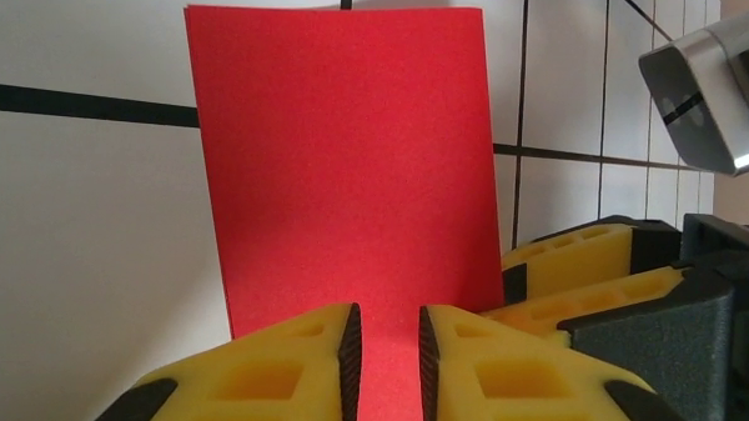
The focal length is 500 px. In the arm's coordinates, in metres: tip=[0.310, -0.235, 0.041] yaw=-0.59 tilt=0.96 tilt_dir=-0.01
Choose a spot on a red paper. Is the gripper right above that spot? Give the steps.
Red paper: at (345, 125)
Where the gripper would land: (286, 294)
Gap right in the picture ≈ 0.016 m
Gap up in the picture ≈ 0.039 m
Picture right, in the arm's axes = (cos(yaw), sin(yaw)) = (cos(-0.59), sin(-0.59)) = (0.831, -0.556)
Picture up, in the arm's axes = (-sin(yaw), cos(yaw)) = (0.556, 0.831)
Move = gap right × picture right + gap up × picture up = 0.016 × (0.831, -0.556) + 0.039 × (0.556, 0.831) = (0.035, 0.024) m
New position = tip + move = (0.310, -0.235) + (0.035, 0.024) = (0.345, -0.211) m
Distance to move = √(0.035² + 0.024²) = 0.042 m
Lined up (within 0.02 m)? 0.042 ≥ 0.02, so no
